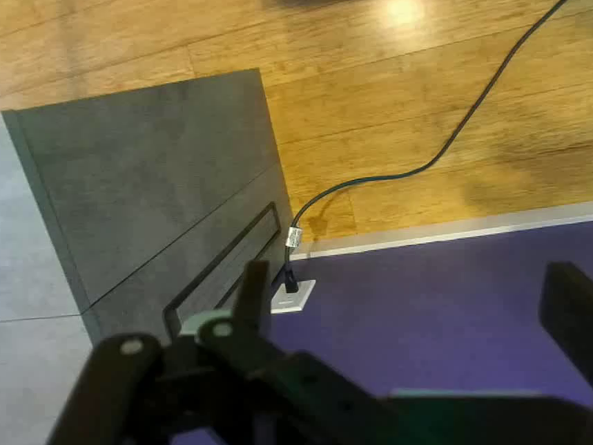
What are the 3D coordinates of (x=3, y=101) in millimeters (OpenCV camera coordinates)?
(-656, -272, 1161)

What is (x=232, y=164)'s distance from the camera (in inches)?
32.59

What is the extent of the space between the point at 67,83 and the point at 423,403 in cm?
117.8

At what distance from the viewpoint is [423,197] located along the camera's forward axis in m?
1.00

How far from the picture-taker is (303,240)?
1.10 meters

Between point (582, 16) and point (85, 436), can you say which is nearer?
point (85, 436)

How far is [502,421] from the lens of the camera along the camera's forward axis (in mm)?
89

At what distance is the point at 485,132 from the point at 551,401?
35.32 inches

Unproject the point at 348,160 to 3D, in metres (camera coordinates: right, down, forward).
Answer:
(0.103, -0.123, 1.004)

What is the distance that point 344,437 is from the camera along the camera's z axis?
7.7 centimetres

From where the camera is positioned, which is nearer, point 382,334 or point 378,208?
point 382,334

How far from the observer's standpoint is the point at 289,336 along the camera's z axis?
810 mm

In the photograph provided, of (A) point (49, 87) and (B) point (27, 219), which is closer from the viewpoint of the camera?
(B) point (27, 219)

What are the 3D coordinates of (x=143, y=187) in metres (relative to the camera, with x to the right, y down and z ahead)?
(-0.175, -0.040, 0.588)

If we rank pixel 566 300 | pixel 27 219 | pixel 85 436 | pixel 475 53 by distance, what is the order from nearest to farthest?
1. pixel 85 436
2. pixel 566 300
3. pixel 27 219
4. pixel 475 53

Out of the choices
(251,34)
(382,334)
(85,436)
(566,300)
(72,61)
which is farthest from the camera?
(72,61)

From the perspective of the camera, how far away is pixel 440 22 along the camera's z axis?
2.849 ft

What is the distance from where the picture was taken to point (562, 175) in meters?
0.91

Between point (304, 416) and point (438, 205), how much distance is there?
0.95 meters

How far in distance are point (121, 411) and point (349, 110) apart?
92.0 cm

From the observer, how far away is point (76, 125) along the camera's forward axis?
0.50 meters

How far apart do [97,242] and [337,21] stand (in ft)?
2.04

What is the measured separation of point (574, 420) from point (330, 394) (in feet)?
0.14
